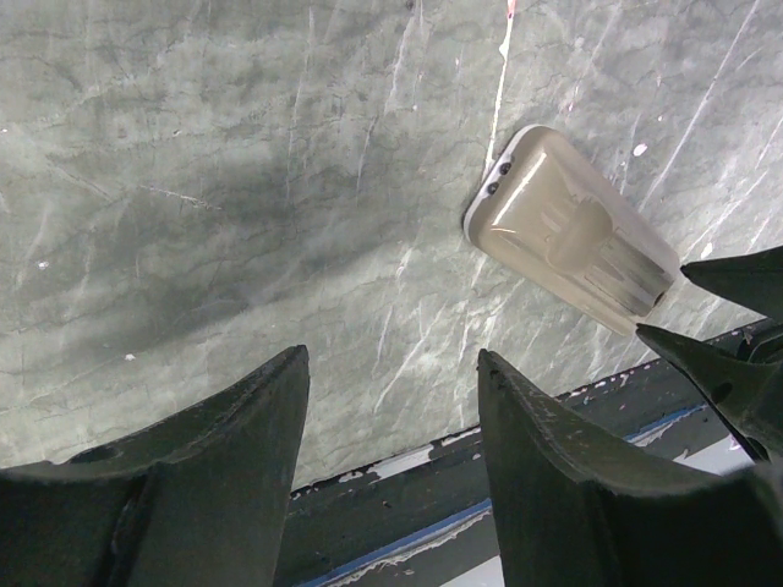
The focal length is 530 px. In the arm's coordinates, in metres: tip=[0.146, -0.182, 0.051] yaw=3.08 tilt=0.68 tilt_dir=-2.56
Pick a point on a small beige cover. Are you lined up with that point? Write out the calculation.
Small beige cover: pixel (553, 220)
Going straight down, the gripper lands at: (327, 295)
Error right in the picture ≈ 0.081 m
Error up in the picture ≈ 0.018 m
Picture right, in the arm's axes = (cos(yaw), sin(yaw)) = (cos(3.08), sin(3.08)) = (-0.998, 0.062)
Picture up, in the arm's axes = (-sin(yaw), cos(yaw)) = (-0.062, -0.998)
Move = error right × picture right + error up × picture up = 0.081 × (-0.998, 0.062) + 0.018 × (-0.062, -0.998) = (-0.082, -0.013) m
Target = tip + move = (0.146, -0.182) + (-0.082, -0.013) = (0.064, -0.195) m
Length of the move = √((-0.082)² + (-0.013)²) = 0.083 m
Lined up (within 0.02 m)? 0.083 ≥ 0.02, so no
